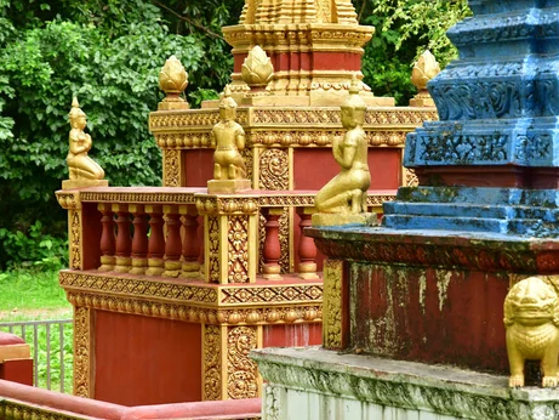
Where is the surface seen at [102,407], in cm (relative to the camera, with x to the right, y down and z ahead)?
(-69, 77, 994)

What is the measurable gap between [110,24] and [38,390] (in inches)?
965

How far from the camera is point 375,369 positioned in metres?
7.63

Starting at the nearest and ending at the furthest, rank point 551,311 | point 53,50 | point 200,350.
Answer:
point 551,311 < point 200,350 < point 53,50

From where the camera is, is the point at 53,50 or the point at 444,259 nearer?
the point at 444,259

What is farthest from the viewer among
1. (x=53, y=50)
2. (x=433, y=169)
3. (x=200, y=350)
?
(x=53, y=50)

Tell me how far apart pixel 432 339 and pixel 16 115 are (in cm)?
2571

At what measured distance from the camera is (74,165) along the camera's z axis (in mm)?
15827

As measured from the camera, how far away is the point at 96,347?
607 inches

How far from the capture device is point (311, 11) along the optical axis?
16694 mm

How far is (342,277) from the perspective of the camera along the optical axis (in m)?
8.34

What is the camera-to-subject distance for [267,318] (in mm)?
13892

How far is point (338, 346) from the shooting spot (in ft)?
27.4

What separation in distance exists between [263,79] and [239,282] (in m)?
2.19

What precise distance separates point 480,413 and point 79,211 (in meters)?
8.79

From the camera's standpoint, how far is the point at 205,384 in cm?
1392

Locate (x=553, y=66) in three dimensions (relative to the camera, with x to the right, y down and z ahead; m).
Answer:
(0.83, -0.43, 7.72)

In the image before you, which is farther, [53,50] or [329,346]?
[53,50]

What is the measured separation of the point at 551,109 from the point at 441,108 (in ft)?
2.25

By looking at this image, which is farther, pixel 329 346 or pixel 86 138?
pixel 86 138

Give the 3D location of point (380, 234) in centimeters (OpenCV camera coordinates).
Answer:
(31, 8, 796)

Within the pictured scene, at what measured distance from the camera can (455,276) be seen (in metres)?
7.63

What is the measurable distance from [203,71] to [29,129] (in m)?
3.70
